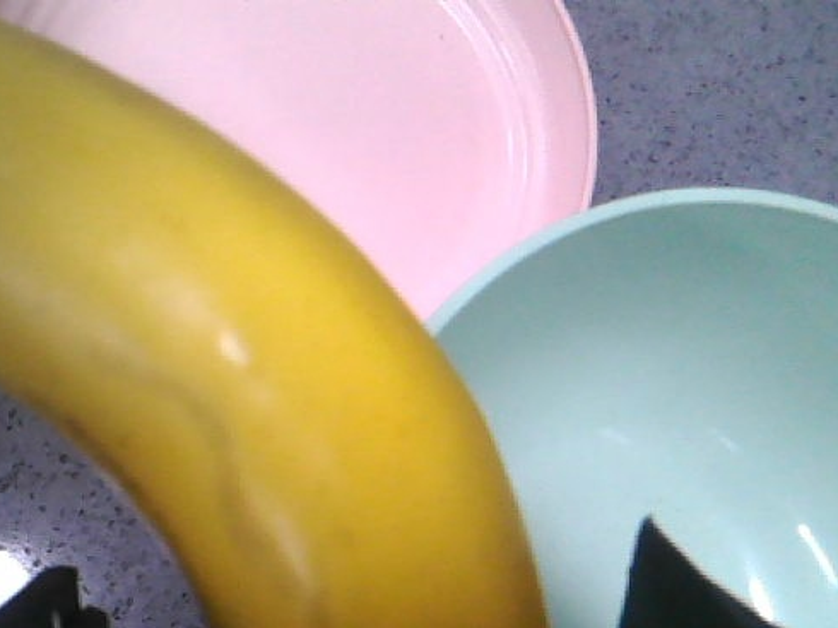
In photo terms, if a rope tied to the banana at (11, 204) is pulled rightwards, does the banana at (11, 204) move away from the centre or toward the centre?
toward the centre
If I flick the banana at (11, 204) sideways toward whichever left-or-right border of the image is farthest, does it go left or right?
right
